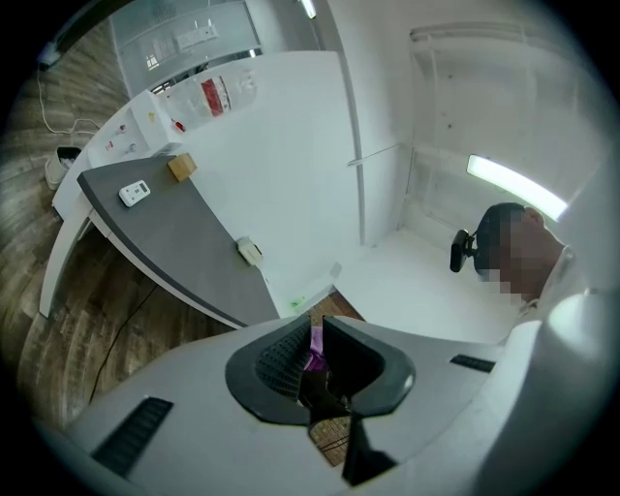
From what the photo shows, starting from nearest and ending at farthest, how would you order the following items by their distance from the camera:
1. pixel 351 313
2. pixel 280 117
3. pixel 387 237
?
pixel 280 117
pixel 351 313
pixel 387 237

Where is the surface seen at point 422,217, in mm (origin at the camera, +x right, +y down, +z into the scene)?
(1823, -454, 2059)

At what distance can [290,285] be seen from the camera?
1.759 m

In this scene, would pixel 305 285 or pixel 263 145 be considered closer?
pixel 263 145

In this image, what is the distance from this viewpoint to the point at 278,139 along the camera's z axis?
87.9cm

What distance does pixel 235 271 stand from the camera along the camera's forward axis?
0.777m

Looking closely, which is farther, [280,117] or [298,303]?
[298,303]

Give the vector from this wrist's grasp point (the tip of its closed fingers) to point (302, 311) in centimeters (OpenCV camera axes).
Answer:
(-15.2, 92.5, 191.4)

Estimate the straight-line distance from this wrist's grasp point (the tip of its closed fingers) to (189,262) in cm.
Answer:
50.2

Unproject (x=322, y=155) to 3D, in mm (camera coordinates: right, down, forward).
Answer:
(80, -750, 1109)

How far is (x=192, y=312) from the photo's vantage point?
3.443ft

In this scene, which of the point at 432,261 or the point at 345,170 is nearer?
the point at 345,170

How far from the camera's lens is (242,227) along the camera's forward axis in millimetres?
1097

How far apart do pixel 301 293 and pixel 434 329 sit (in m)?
1.804

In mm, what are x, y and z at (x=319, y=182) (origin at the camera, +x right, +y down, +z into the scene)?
(59, -556, 1240)

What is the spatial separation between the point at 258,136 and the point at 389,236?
2.413 metres

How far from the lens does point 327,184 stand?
129.2cm

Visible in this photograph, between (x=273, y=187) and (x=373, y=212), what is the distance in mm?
1323

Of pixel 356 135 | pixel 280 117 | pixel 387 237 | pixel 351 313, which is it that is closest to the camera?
pixel 280 117

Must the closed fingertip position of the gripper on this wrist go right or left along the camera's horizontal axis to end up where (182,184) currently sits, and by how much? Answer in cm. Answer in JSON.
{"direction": "left", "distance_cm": 69.7}

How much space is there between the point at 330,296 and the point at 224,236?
1708mm

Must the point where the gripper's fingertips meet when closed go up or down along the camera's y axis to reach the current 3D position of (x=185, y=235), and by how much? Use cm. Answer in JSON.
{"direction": "up", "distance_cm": 8.7}

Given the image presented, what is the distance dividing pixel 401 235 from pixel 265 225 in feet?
7.496

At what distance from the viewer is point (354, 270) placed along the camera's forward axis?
2140 millimetres

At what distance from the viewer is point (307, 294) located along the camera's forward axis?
1985 mm

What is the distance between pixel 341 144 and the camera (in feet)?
3.717

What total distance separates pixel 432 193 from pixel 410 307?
5.469ft
